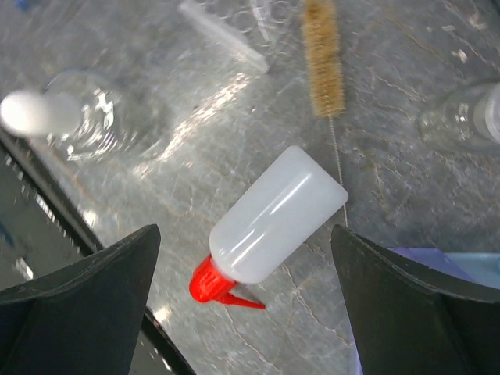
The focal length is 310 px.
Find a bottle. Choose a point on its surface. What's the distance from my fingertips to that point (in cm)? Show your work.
Where the fingertips would meet: at (244, 230), depth ≈ 14.9 cm
Bottle: at (294, 197), depth ≈ 21.3 cm
Ahead = object depth - fingertip depth = 21.3 - 14.9 = 6.4 cm
Right of the fingertips ≈ 3.4 cm
Down from the fingertips ≈ -1.4 cm
Total distance = √(ahead² + right² + down²) = √(6.4² + 3.4² + (-1.4)²) = 7.4 cm
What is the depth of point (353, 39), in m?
0.238
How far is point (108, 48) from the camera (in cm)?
27.4
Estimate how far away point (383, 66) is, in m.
0.237
